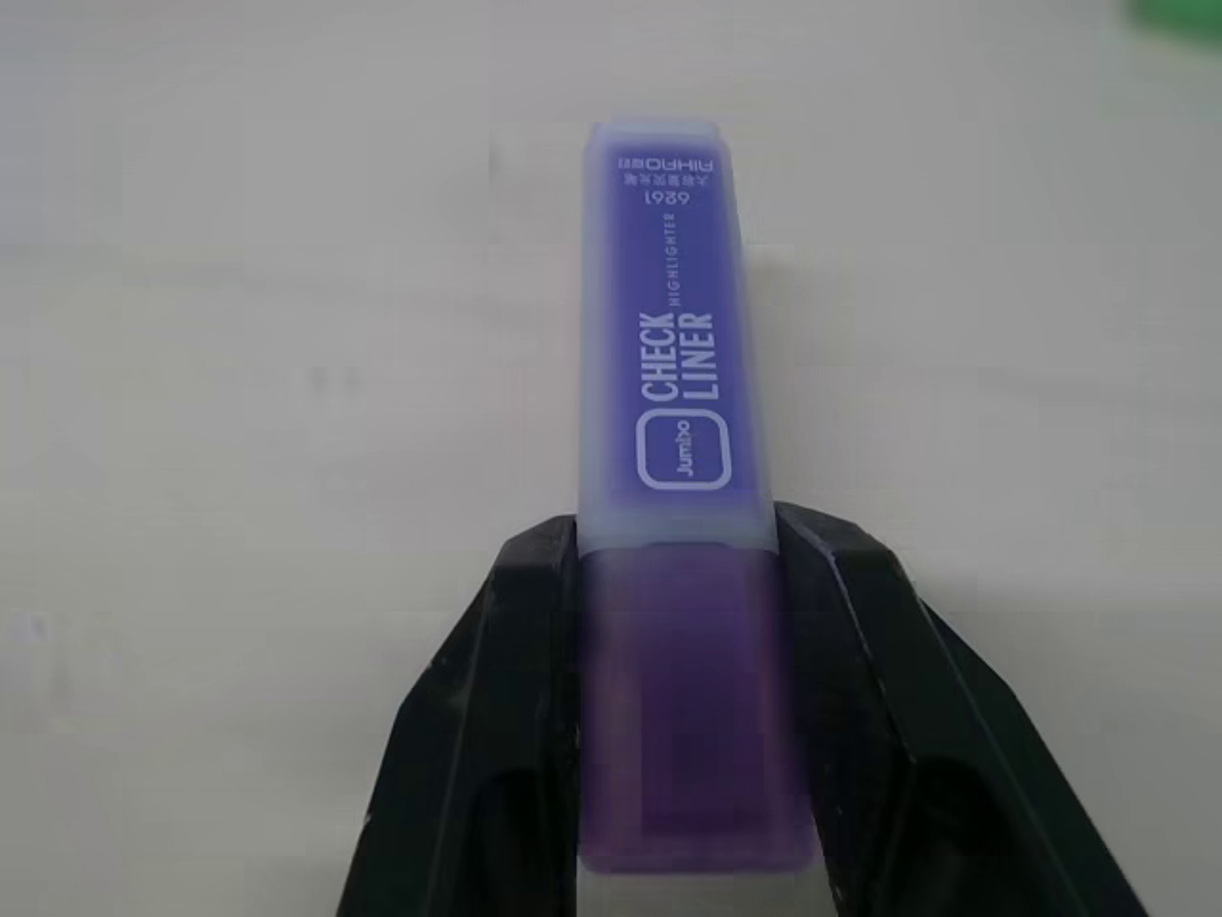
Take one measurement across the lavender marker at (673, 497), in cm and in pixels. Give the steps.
Physical span ~ 2.3 cm
Edges: (581, 498), (770, 496)
Apparent span = sqrt((770 - 581)**2 + (498 - 496)**2) = 189 px
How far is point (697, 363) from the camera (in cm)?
9.9
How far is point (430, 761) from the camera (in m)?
0.061
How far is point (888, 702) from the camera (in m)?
0.061
